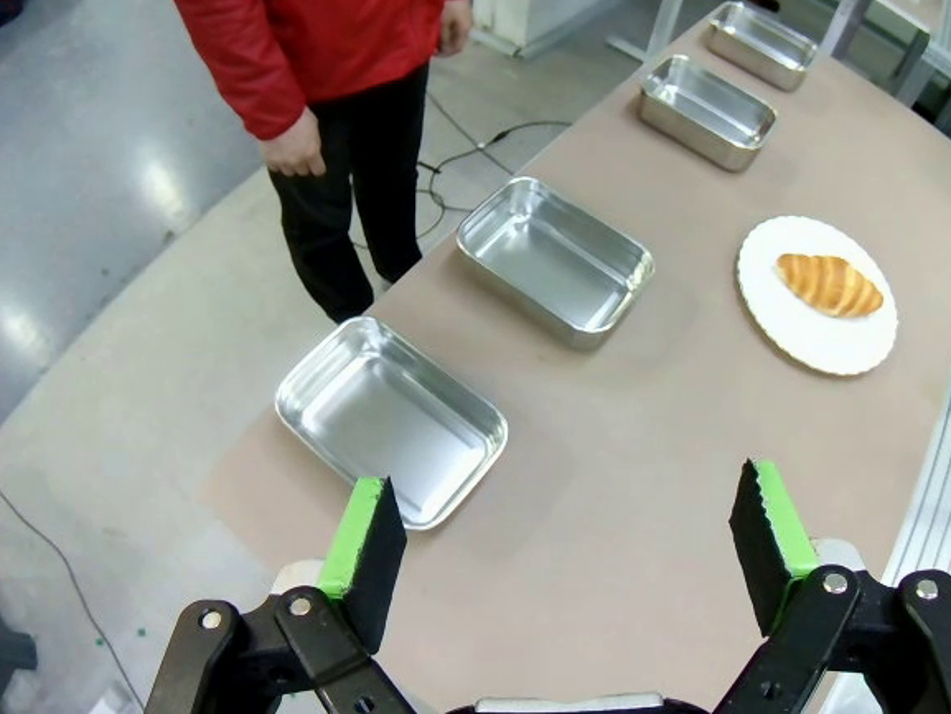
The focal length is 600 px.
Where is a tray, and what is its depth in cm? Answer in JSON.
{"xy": [368, 401], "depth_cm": 54.6}
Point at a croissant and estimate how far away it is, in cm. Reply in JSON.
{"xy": [823, 281], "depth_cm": 63.8}
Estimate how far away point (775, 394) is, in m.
0.60
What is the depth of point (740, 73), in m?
0.89
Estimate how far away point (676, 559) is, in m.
0.51
